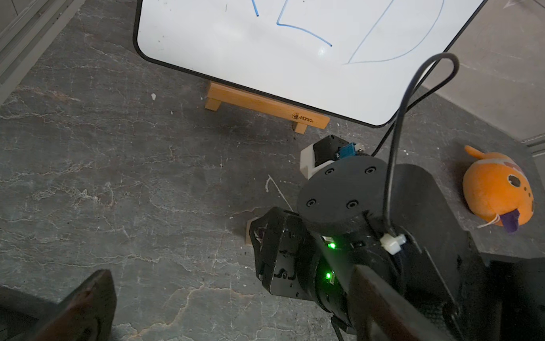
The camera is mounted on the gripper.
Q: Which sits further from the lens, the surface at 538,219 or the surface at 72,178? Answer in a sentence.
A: Of the surface at 72,178 and the surface at 538,219, the one sitting further away is the surface at 538,219.
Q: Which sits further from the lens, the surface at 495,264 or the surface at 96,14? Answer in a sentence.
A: Of the surface at 96,14 and the surface at 495,264, the one sitting further away is the surface at 96,14.
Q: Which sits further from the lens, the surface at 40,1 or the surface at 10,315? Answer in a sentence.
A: Of the surface at 10,315 and the surface at 40,1, the one sitting further away is the surface at 40,1.
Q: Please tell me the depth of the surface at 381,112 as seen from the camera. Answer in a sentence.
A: The camera sees the surface at 381,112 at a depth of 17.8in.
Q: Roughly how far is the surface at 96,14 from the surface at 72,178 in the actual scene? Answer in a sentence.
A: The distance from the surface at 96,14 to the surface at 72,178 is 9.3in.
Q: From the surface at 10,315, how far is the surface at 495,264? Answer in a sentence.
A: The straight-line distance between the surface at 10,315 and the surface at 495,264 is 14.3in.
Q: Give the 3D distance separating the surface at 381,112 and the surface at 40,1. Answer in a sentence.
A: The straight-line distance between the surface at 381,112 and the surface at 40,1 is 22.5in.
